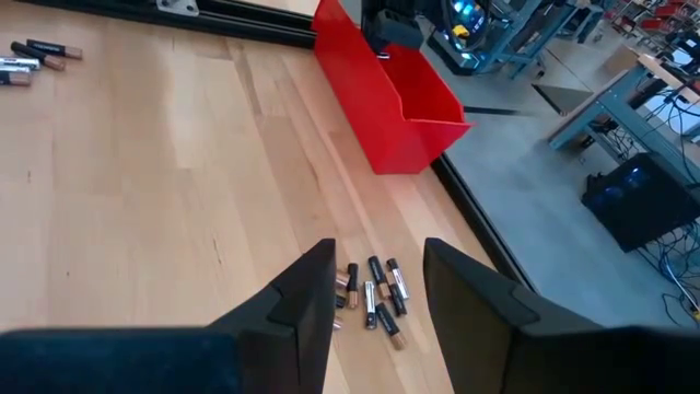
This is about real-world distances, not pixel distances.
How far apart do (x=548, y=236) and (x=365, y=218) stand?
2.118m

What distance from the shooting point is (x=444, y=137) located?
0.426m

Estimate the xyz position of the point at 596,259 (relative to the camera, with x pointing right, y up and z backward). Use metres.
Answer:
(1.562, -0.390, -2.211)

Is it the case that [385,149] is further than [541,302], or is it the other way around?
[385,149]

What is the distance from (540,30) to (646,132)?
1332 millimetres

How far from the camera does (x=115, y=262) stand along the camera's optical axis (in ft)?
0.878

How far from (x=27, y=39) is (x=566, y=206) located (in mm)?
2813

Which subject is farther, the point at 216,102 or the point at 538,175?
the point at 538,175

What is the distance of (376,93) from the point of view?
432 millimetres

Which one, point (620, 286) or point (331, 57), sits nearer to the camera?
point (331, 57)

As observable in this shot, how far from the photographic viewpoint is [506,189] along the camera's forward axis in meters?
2.273

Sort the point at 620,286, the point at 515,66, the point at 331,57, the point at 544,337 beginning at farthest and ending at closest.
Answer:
the point at 515,66 → the point at 620,286 → the point at 331,57 → the point at 544,337

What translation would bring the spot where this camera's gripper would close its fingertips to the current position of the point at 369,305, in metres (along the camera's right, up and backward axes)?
(0.008, -0.081, -0.217)

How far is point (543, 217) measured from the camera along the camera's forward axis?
224.8cm

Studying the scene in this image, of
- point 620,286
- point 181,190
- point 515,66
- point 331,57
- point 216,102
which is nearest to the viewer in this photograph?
point 181,190

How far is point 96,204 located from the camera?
0.287 m

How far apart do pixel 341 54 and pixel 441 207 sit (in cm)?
25.4

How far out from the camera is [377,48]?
0.431 meters

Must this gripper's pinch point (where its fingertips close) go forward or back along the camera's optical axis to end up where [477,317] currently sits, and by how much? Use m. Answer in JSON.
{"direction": "back", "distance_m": 0.037}

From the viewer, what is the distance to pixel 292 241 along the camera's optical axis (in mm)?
345

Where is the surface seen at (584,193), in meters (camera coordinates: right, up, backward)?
(1.814, 0.038, -2.701)

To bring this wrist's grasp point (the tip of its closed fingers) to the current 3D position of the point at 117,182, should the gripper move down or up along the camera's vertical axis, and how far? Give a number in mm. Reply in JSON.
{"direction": "up", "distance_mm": 32}

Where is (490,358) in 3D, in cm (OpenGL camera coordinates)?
(2.7, -3.1, -6.8)

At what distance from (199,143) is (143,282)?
157 millimetres

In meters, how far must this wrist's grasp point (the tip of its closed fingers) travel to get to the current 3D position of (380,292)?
0.249

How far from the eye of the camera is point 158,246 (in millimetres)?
288

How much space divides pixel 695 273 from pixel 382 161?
333.4cm
